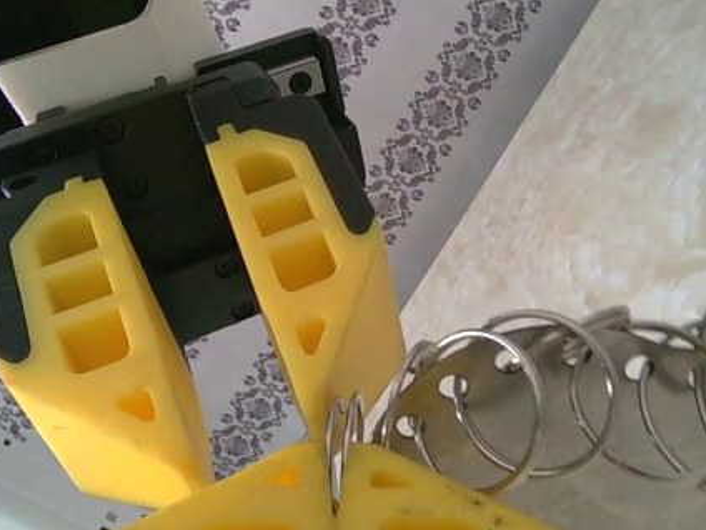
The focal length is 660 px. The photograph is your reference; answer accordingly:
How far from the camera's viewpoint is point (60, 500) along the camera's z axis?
0.441 m

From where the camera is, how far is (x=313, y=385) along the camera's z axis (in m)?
0.104

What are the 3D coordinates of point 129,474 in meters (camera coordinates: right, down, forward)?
(-0.036, 0.033, 0.105)

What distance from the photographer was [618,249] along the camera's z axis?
0.439 metres

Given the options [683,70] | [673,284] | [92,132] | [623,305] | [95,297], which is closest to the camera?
[95,297]

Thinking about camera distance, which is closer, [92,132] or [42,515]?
[92,132]

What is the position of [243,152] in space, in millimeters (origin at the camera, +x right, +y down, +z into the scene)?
(-22, -23, 132)

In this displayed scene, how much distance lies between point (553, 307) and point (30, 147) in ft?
1.318

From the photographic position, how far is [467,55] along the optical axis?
0.705 m

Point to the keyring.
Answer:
(601, 377)

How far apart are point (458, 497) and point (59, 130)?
0.114 meters

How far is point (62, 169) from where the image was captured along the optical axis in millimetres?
138

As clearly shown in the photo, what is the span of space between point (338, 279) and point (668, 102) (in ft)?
1.413

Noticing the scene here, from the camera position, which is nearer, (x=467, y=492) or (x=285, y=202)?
(x=467, y=492)

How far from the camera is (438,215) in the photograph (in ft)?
2.492

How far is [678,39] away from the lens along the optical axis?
19.20 inches

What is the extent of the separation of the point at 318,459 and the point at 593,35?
637 millimetres

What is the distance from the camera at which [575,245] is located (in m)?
0.485
